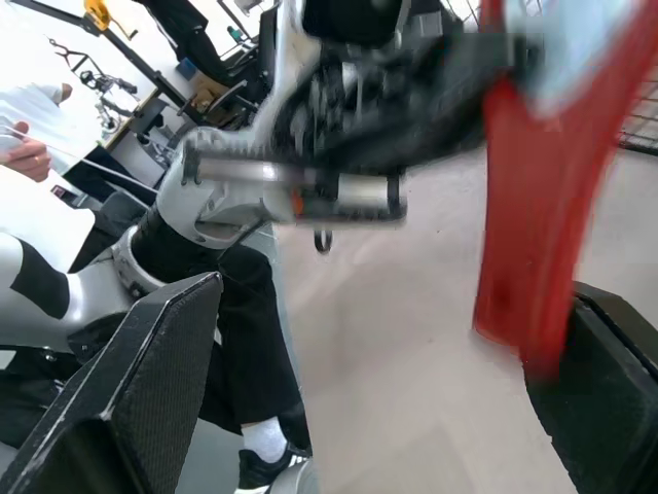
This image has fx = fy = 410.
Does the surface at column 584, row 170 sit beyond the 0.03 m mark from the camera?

yes

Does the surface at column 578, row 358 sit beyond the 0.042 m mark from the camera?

yes

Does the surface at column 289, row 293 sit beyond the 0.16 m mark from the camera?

yes

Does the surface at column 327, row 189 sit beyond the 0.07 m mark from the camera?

yes

